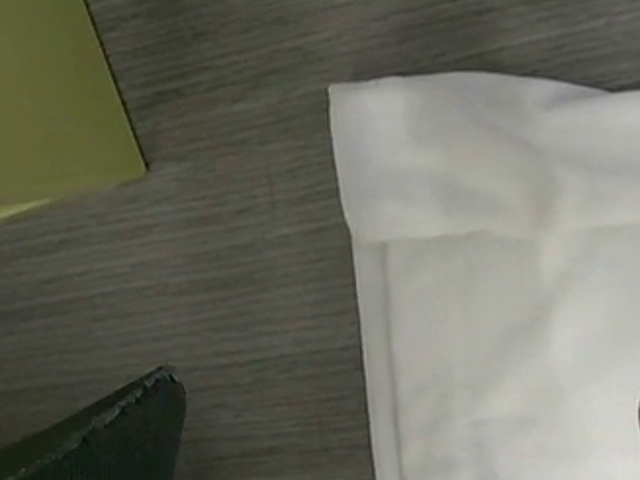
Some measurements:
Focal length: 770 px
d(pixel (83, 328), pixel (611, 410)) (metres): 0.162
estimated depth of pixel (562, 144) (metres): 0.186
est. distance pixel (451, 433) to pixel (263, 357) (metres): 0.060
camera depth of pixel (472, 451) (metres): 0.212
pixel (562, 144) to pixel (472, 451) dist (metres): 0.090
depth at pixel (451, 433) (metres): 0.213
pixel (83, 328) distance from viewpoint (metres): 0.251
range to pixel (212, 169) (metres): 0.226
